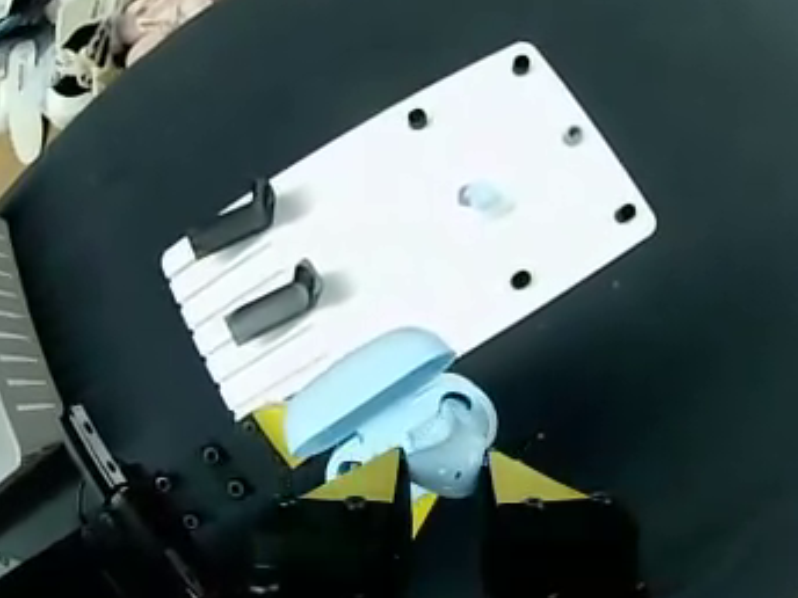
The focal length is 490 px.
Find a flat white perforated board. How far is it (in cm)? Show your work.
Pixel: (393, 232)
Edge pixels: (337, 137), (466, 351)
Apparent size = sqrt((466 - 337)^2 + (351 - 137)^2) = 250 px
Physical size: about 16.0 cm
Distance = focal length * physical size / apparent size = 490 * 16.0 / 250 = 31.4 cm
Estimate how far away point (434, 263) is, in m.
0.296
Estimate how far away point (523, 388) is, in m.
0.293
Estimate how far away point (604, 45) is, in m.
0.322
